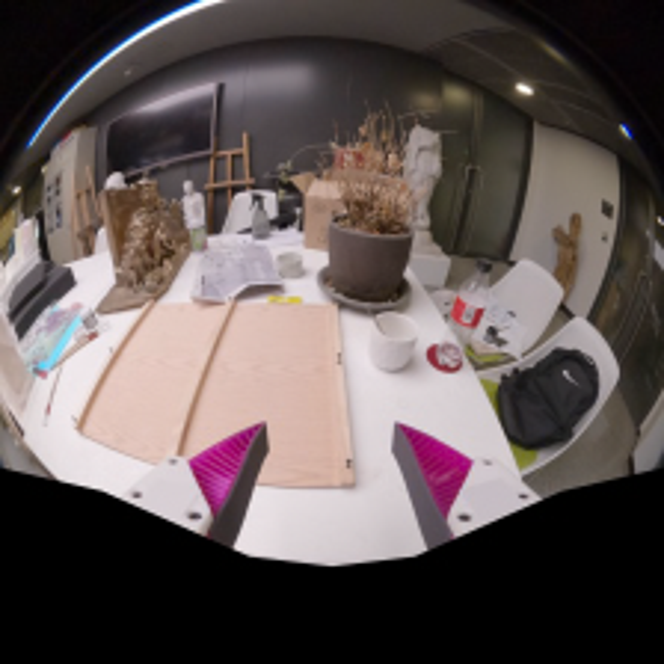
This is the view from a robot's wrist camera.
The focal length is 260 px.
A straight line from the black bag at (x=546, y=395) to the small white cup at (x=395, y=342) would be 0.686 metres long.
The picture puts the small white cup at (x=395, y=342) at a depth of 0.455 metres.
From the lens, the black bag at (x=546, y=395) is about 0.638 metres away.
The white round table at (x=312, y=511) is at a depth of 0.292 metres.
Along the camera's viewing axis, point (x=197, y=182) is 2.026 metres out.
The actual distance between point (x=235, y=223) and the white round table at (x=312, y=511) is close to 1.955 metres.
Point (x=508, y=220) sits 2.872 metres from the camera.
